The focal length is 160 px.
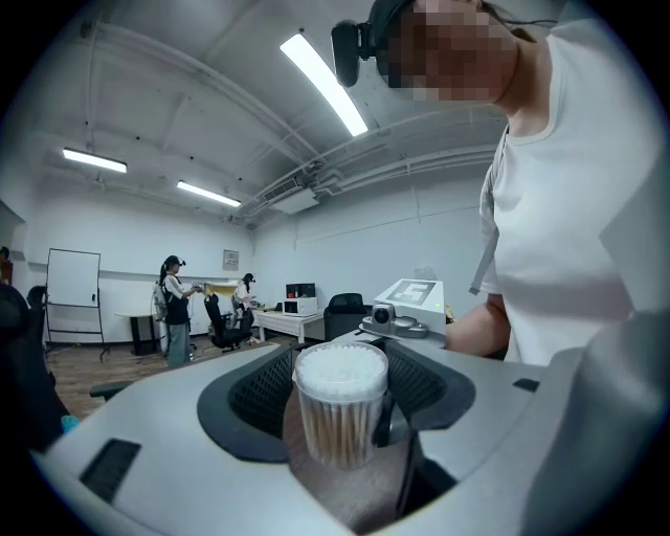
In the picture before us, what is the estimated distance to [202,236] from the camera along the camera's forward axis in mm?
3284

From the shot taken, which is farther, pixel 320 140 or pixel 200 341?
pixel 200 341

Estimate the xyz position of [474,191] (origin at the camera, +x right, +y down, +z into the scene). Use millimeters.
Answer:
(2188, -1194, 1930)

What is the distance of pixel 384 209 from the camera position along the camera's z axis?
8.857ft

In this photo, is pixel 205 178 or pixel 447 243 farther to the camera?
pixel 205 178

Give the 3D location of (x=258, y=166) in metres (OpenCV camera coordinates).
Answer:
(-1.594, -1.966, 2.664)

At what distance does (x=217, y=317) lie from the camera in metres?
1.92

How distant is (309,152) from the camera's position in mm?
2530

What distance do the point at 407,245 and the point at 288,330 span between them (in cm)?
224.4

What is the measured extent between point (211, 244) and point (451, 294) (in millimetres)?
5305

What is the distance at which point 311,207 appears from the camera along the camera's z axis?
3.57 meters

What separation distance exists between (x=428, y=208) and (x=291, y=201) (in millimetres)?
2575

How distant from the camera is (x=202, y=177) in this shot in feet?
8.03

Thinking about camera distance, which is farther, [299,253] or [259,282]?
[259,282]

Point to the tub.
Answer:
(340, 403)

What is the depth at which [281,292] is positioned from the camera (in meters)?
3.78

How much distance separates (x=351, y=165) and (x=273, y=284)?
3305mm

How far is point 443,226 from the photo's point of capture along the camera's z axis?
7.161ft
